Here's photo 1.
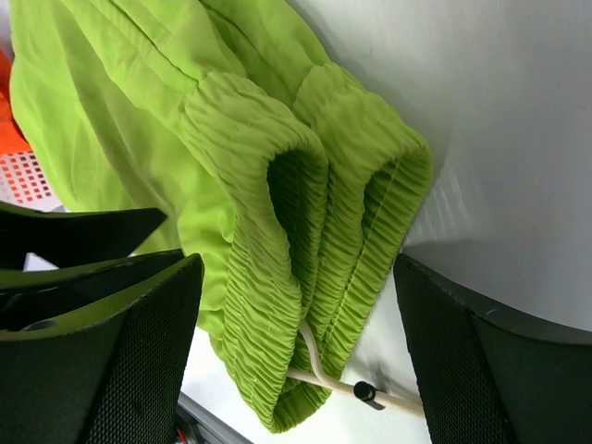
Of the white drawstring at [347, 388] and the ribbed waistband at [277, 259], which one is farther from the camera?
The white drawstring is further.

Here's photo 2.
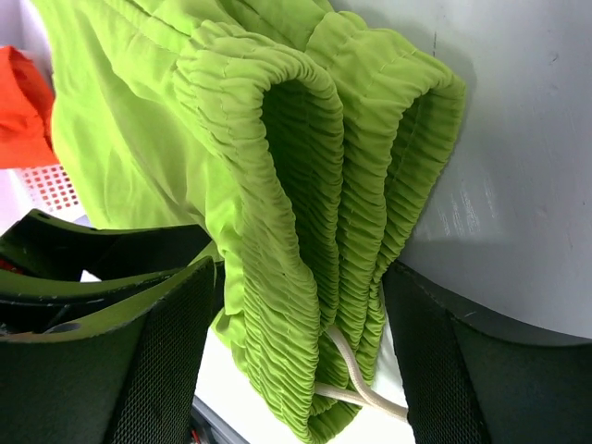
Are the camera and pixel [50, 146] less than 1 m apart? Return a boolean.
True

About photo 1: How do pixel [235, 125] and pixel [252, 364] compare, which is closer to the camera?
Pixel [235, 125] is nearer the lens.

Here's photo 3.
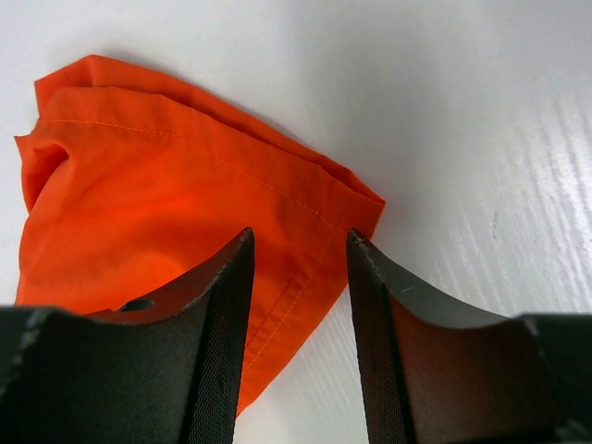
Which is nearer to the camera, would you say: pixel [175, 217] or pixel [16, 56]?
Pixel [175, 217] is closer to the camera.

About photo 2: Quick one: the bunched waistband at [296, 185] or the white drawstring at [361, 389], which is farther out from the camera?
The white drawstring, by depth.

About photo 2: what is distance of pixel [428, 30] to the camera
That's 0.106 m.

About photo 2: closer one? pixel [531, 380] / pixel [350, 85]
Should be pixel [531, 380].

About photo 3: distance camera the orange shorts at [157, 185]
0.177 m from the camera.

